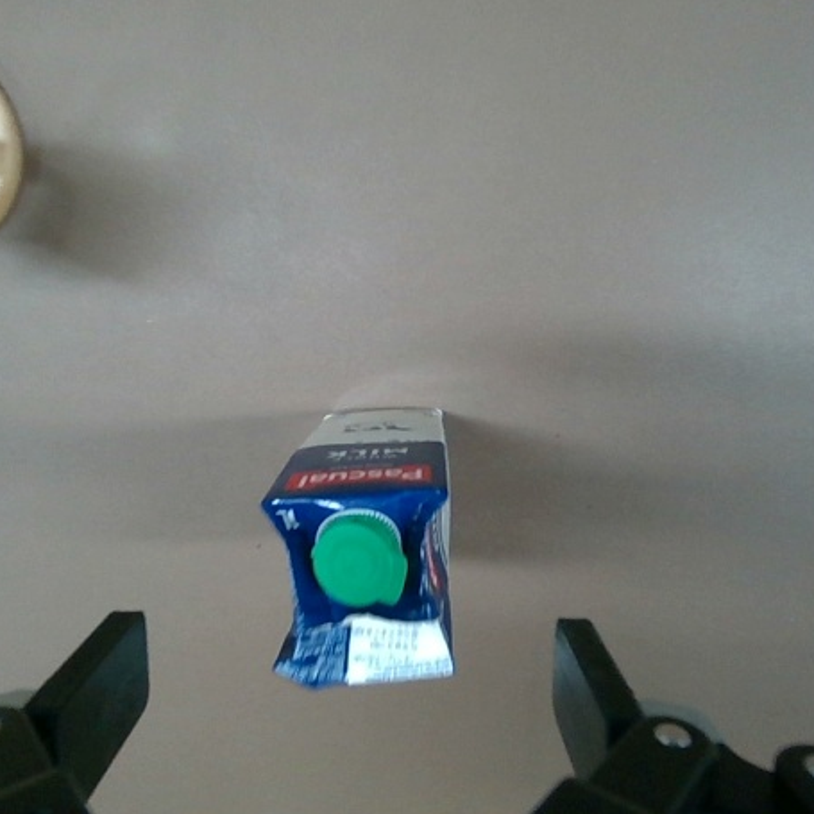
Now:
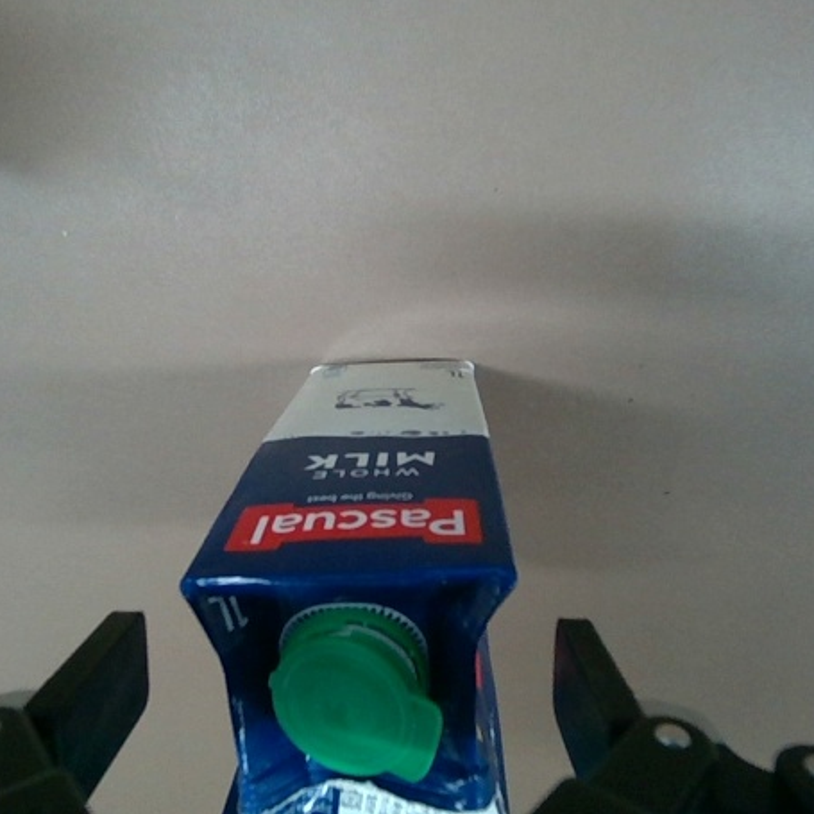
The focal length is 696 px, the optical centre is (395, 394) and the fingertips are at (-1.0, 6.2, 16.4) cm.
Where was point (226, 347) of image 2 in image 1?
[261, 402]
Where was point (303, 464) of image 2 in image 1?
[325, 455]
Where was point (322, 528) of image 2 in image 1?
[340, 479]
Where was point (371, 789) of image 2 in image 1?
[369, 620]
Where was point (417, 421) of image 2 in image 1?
[398, 435]
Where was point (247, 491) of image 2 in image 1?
[292, 467]
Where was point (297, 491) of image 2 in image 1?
[323, 465]
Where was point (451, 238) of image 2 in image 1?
[426, 324]
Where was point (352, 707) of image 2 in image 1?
[358, 565]
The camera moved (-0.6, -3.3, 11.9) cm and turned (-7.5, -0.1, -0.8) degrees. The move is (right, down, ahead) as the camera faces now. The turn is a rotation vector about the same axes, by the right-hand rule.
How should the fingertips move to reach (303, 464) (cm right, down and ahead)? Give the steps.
Same point in image 1: (325, 455)
Lens distortion: small
Without the rotation = (325, 455) rotated by (7.5, 0.1, 0.8) degrees = (326, 363)
Disparity in y = 363 - 464 = -101 px
Pixels from centre = 363 - 394 = -31 px
Depth = (focal length * move down - pixels from centre * move ahead) / disparity = (696 * (-3.3) - (-31) * 11.9) / (-101) = (-2296.8 - (-368.9)) / (-101) = -1927.9 / (-101) = 19.1 cm
Right of the camera = (x - centre x) * depth / focal length = (303 - 395) * 19.1 / 696 = -2.5 cm
Down from the camera = (y - centre y) * depth / focal length = (464 - 394) * 19.1 / 696 = 1.9 cm
From the fingertips = (right, down, depth) - fingertips = (-2.5, 1.9, 19.1) - (-1.0, 6.2, 16.4) = (-1.5, -4.3, 2.7) cm
Between the fingers? no
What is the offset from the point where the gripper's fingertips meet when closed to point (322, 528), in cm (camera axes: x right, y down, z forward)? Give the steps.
Same point in image 1: (340, 479)
Lens distortion: small
Without the rotation = (340, 479) rotated by (7.5, 0.1, 0.8) degrees = (341, 387)
Disparity in y = 387 - 528 = -141 px
Pixels from centre = 387 - 394 = -7 px
Depth = (focal length * move down - pixels from centre * move ahead) / disparity = (696 * (-3.3) - (-7) * 11.9) / (-141) = (-2296.8 - (-83.3)) / (-141) = -2213.5 / (-141) = 15.7 cm
Right of the camera = (x - centre x) * depth / focal length = (322 - 395) * 15.7 / 696 = -1.6 cm
Down from the camera = (y - centre y) * depth / focal length = (528 - 394) * 15.7 / 696 = 3.0 cm
From the fingertips = (right, down, depth) - fingertips = (-1.6, 3.0, 15.7) - (-1.0, 6.2, 16.4) = (-0.6, -3.2, -0.7) cm
Between the fingers? no
